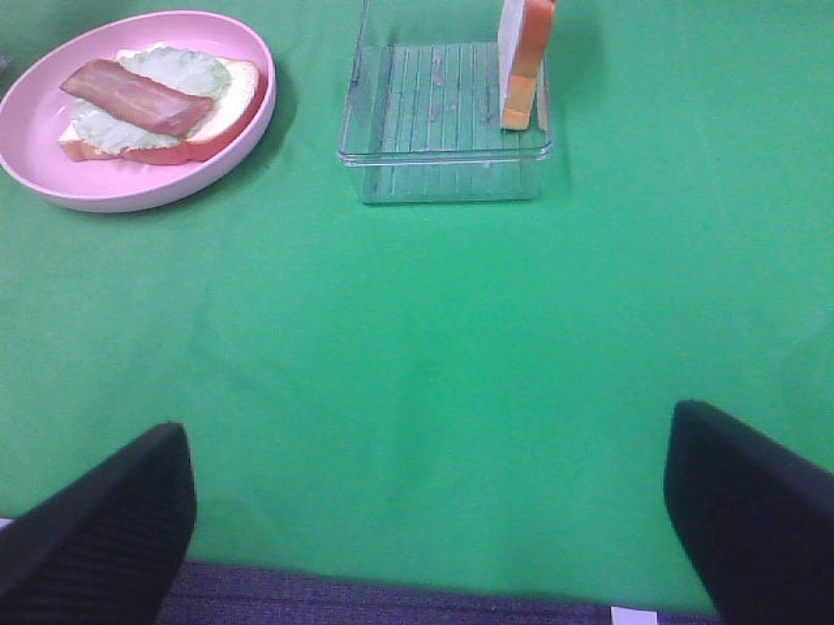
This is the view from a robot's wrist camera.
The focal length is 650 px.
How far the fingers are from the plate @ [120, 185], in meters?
0.409
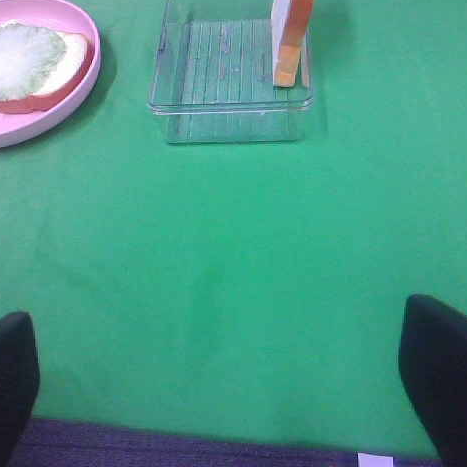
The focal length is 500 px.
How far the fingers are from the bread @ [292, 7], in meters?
0.336
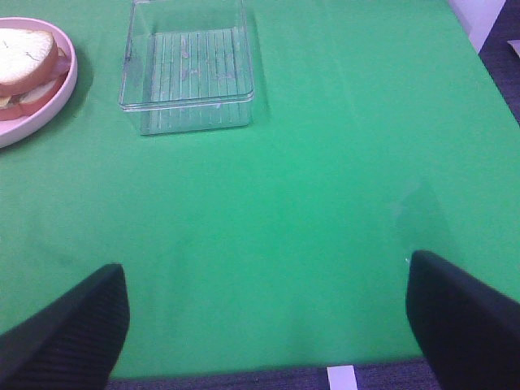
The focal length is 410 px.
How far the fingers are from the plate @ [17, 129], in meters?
0.377
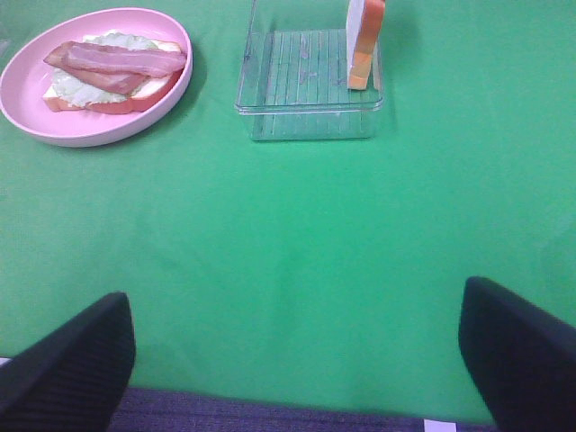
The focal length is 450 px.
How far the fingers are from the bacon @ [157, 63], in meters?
0.410
